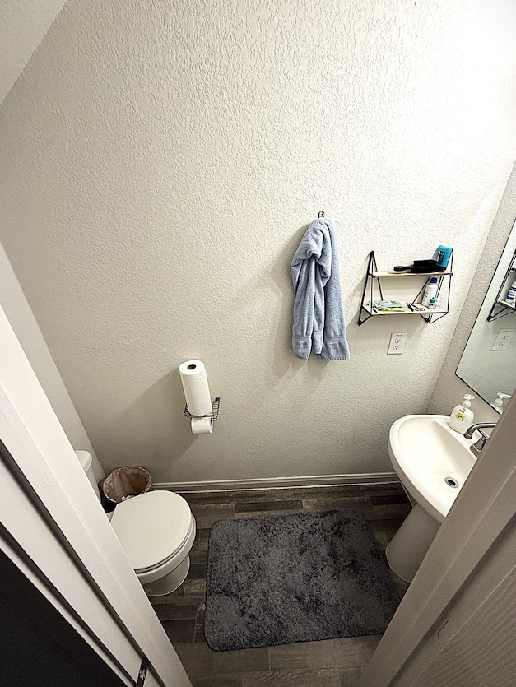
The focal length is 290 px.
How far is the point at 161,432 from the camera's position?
5.32 ft

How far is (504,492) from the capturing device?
0.42m

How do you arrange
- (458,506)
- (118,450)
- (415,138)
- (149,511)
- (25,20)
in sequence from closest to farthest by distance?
(458,506) → (25,20) → (415,138) → (149,511) → (118,450)

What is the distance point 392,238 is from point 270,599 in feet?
5.64

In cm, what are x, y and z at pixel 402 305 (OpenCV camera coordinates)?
(66, -17, 135)

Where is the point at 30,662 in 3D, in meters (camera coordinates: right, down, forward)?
(-0.31, 0.44, 0.40)

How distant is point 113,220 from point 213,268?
0.41 metres

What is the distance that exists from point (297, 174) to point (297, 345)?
2.26ft

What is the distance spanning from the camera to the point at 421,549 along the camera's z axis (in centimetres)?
133

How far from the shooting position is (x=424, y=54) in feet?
3.12

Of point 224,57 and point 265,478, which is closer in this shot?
point 224,57

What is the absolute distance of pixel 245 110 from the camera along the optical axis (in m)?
0.99

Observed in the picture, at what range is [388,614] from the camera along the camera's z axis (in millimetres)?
1317

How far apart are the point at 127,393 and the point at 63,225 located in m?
0.80

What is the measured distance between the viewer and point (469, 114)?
1034mm

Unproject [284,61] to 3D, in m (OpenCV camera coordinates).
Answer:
(0.08, -0.90, 0.94)

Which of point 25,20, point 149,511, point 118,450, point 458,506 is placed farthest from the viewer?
point 118,450

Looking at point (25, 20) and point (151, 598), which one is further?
point (151, 598)

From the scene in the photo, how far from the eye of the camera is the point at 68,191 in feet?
3.43

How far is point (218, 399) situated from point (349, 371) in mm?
695

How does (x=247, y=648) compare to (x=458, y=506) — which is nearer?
(x=458, y=506)

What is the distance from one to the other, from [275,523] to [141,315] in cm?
137

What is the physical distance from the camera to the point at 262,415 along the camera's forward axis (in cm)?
160
